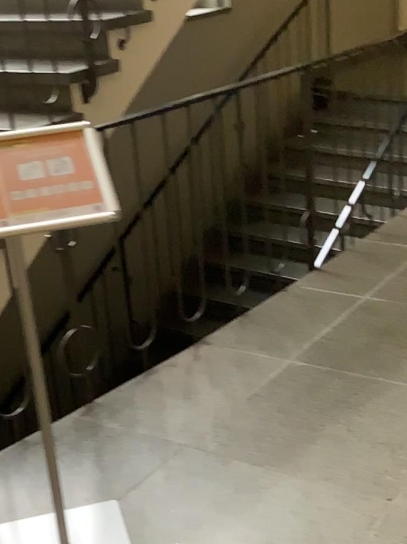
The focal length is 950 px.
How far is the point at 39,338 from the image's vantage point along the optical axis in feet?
10.1

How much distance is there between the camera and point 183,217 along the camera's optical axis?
3.61m

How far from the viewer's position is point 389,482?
8.67 feet

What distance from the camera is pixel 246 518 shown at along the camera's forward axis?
2.53m

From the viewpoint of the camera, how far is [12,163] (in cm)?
214

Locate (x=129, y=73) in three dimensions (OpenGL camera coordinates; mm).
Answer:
(-319, 855, -4162)

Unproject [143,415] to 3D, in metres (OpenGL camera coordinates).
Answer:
(-0.20, -0.47, -3.11)

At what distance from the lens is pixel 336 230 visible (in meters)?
4.54

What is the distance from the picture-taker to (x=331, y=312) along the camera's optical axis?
3.80 m

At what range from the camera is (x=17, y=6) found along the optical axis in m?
4.65

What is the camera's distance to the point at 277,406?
10.2 ft
